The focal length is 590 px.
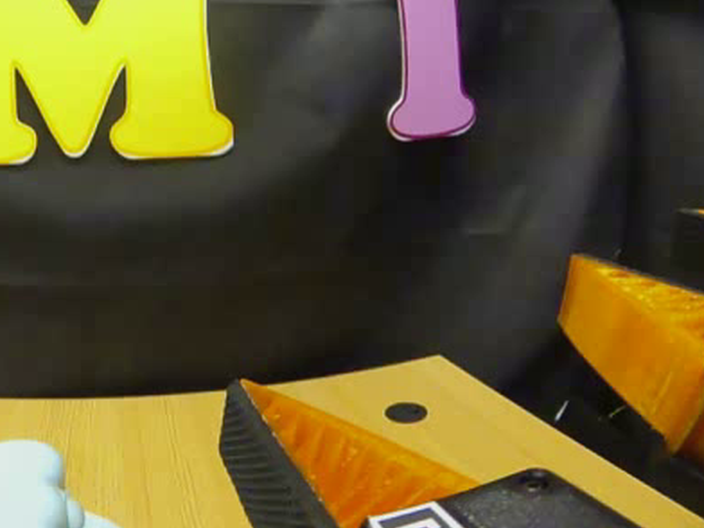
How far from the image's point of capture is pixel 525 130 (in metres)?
0.831

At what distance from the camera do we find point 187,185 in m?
0.638

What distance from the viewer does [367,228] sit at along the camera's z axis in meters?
0.767

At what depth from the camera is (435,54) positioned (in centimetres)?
74.7

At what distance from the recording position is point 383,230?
0.781m

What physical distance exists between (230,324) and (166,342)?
8.4 centimetres

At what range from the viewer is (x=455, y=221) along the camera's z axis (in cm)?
83.8

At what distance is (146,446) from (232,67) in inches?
19.42

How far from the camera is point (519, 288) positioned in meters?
0.865

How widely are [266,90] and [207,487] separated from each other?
19.71 inches

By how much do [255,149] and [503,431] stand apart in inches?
18.88

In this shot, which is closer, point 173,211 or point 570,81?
point 173,211

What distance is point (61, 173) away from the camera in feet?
1.867

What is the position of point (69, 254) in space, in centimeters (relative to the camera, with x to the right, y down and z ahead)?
(-31.9, -0.7, 59.8)

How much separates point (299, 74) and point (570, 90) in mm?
454

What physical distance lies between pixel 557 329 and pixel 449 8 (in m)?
0.552

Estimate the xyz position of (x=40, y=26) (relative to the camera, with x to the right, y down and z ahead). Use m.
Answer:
(-0.330, -0.299, 0.510)

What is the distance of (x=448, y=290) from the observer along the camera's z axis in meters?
0.857

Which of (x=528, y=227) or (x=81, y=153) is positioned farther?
(x=528, y=227)

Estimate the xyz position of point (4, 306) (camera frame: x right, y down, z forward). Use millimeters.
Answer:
(-394, 70, 581)

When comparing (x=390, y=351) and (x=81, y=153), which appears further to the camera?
(x=390, y=351)
